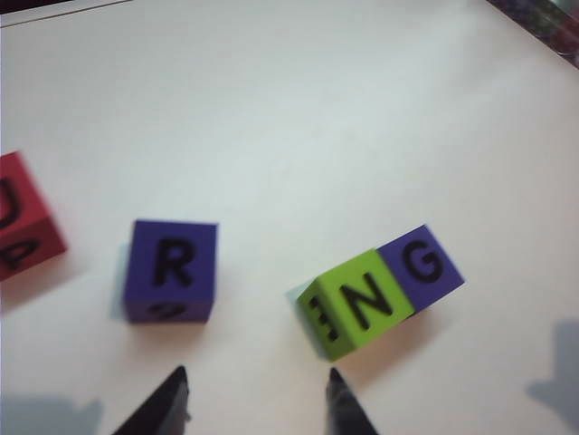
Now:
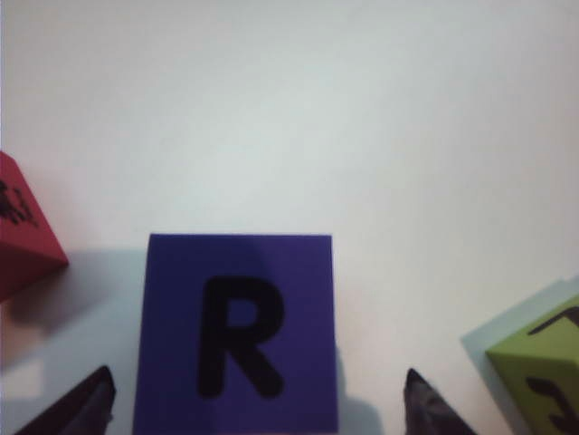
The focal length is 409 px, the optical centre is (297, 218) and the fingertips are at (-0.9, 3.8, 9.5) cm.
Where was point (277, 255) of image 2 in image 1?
[193, 231]
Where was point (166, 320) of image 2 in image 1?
[142, 253]
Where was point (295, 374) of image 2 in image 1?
[198, 277]
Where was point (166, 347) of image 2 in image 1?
[141, 264]
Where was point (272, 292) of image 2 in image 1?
[190, 245]
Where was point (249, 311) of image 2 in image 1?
[179, 252]
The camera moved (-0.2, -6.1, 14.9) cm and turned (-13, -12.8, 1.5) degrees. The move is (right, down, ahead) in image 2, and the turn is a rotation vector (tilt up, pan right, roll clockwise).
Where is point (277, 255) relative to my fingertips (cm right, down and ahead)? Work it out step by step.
In image 1: (193, 231)
Lens distortion: small
Corrected for the turn = (193, 231) rotated by (13, 12.8, -1.5) degrees = (285, 139)
Disparity in y = 139 - 255 = -116 px
Pixels from centre = 139 - 218 = -79 px
Depth = (focal length * move down - pixels from centre * move ahead) / disparity = (409 * (-6.1) - (-79) * 14.9) / (-116) = (-2494.9 - (-1177.1)) / (-116) = -1317.8 / (-116) = 11.4 cm
Right of the camera = (x - centre x) * depth / focal length = (277 - 297) * 11.4 / 409 = -0.6 cm
Down from the camera = (y - centre y) * depth / focal length = (255 - 218) * 11.4 / 409 = 1.0 cm
Offset = (right, down, depth) - fingertips = (-0.6, 1.0, 11.4) - (-0.9, 3.8, 9.5) = (0.3, -2.8, 1.9) cm
Would closing now pinch that exact spot? no
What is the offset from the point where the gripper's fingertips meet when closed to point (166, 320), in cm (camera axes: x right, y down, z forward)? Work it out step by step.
In image 1: (142, 253)
Lens distortion: small
Corrected for the turn = (142, 253) rotated by (13, 12.8, -1.5) degrees = (239, 163)
Disparity in y = 163 - 320 = -157 px
Pixels from centre = 163 - 218 = -55 px
Depth = (focal length * move down - pixels from centre * move ahead) / disparity = (409 * (-6.1) - (-55) * 14.9) / (-157) = (-2494.9 - (-819.5)) / (-157) = -1675.4 / (-157) = 10.7 cm
Right of the camera = (x - centre x) * depth / focal length = (166 - 297) * 10.7 / 409 = -3.4 cm
Down from the camera = (y - centre y) * depth / focal length = (320 - 218) * 10.7 / 409 = 2.7 cm
Offset = (right, down, depth) - fingertips = (-3.4, 2.7, 10.7) - (-0.9, 3.8, 9.5) = (-2.5, -1.1, 1.2) cm
Would closing now pinch that exact spot? no
